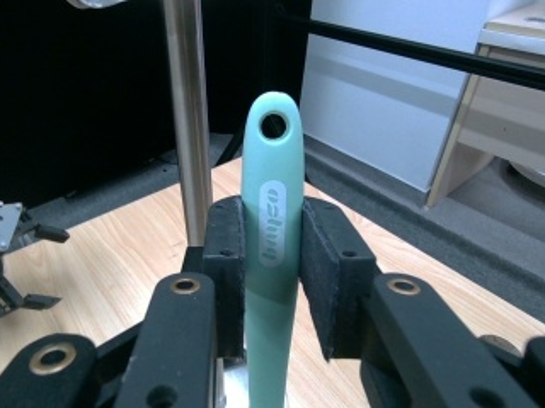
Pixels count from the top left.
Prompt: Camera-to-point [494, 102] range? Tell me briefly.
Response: Point [494, 102] sits about 1.31m away.

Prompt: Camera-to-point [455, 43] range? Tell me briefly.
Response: Point [455, 43] sits about 1.30m away.

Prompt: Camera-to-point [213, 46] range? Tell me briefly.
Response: Point [213, 46] sits about 1.62m away.

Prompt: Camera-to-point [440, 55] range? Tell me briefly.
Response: Point [440, 55] sits about 1.05m away.

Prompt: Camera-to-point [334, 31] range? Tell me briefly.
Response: Point [334, 31] sits about 1.27m away.

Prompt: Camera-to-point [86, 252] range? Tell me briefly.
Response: Point [86, 252] sits about 0.55m away.

